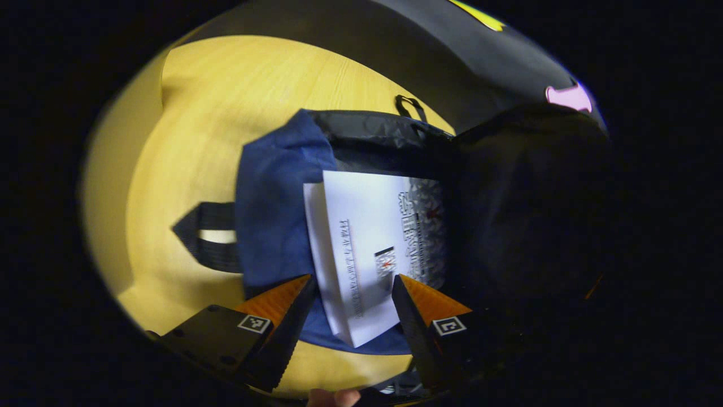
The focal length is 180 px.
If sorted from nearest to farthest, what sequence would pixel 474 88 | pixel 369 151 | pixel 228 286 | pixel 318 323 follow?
pixel 228 286 < pixel 318 323 < pixel 369 151 < pixel 474 88

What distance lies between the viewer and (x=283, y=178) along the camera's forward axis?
0.13 meters

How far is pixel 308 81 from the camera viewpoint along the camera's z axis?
0.18 metres

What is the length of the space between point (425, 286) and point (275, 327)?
4.14 inches

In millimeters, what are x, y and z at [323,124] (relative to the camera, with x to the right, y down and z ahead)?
(-34, -86, 149)

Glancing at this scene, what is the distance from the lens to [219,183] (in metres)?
0.11

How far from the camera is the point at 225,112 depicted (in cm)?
11.3

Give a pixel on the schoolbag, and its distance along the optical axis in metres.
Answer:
(276, 226), 0.123 metres

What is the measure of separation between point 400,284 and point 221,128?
0.720ft

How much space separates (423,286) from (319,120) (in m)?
0.18

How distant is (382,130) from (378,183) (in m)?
0.07

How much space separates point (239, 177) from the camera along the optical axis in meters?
0.12

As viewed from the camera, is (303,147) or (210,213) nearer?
(210,213)

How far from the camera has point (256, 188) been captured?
120 mm

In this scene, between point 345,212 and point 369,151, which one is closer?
point 345,212

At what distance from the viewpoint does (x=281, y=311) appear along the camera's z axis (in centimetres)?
7.9

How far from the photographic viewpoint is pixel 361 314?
121 mm

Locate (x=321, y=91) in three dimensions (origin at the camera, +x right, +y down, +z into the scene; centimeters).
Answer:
(-5.3, -17.8, 19.4)
